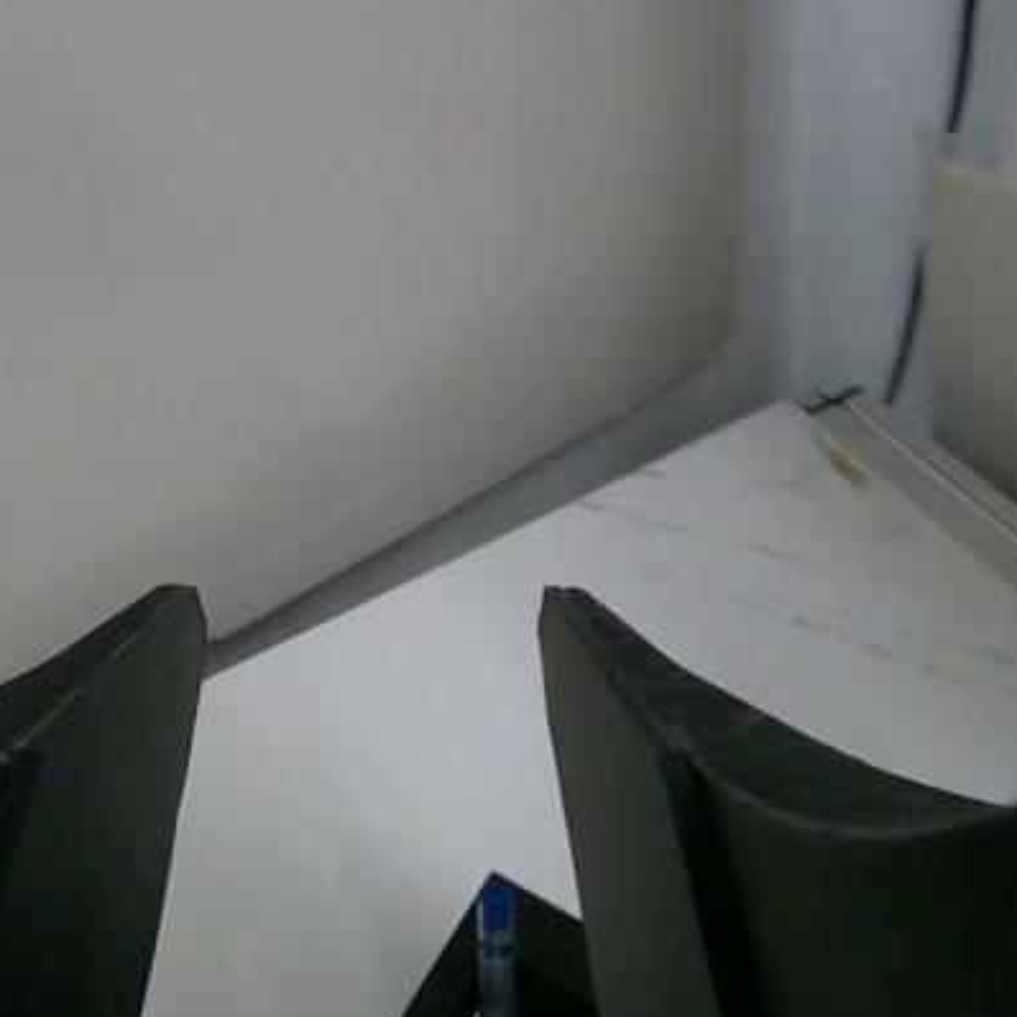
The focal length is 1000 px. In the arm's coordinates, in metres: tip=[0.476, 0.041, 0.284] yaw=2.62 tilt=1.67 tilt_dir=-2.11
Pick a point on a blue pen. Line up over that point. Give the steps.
Blue pen: pixel (494, 921)
Going straight down, the gripper lands at: (478, 931)
Gap right in the image ≈ 0.005 m
Gap up in the image ≈ 0.002 m
Image right, in the arm's axes = (cos(yaw), sin(yaw)) = (cos(2.62), sin(2.62)) = (-0.867, 0.498)
Image up, in the arm's axes = (-sin(yaw), cos(yaw)) = (-0.498, -0.867)
Move = gap right × image right + gap up × image up = 0.005 × (-0.867, 0.498) + 0.002 × (-0.498, -0.867) = (-0.005, 0.001) m
Target = tip + move = (0.476, 0.041) + (-0.005, 0.001) = (0.471, 0.042) m
Distance to move = √((-0.005)² + 0.001²) = 0.005 m
Already lined up (within 0.02 m)? 0.005 < 0.02, so yes
